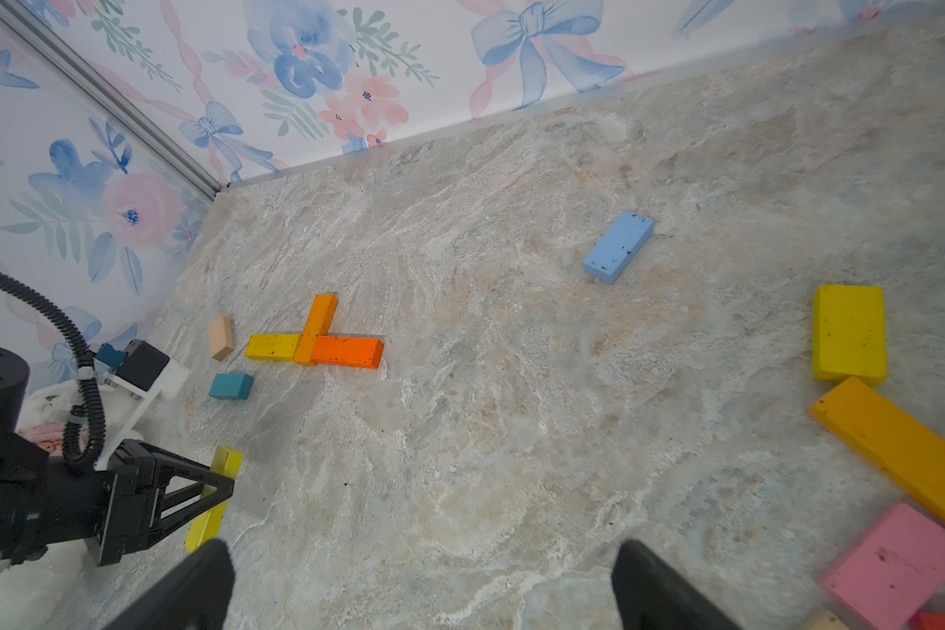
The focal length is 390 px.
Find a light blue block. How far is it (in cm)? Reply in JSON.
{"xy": [631, 230], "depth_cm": 35.6}
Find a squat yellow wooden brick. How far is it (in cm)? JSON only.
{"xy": [849, 310], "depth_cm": 26.4}
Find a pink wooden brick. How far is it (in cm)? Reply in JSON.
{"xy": [891, 592], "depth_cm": 20.8}
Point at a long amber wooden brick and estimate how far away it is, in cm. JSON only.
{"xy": [849, 415], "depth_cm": 24.3}
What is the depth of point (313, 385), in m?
0.465
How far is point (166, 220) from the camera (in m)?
0.773
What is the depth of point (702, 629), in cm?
6.6
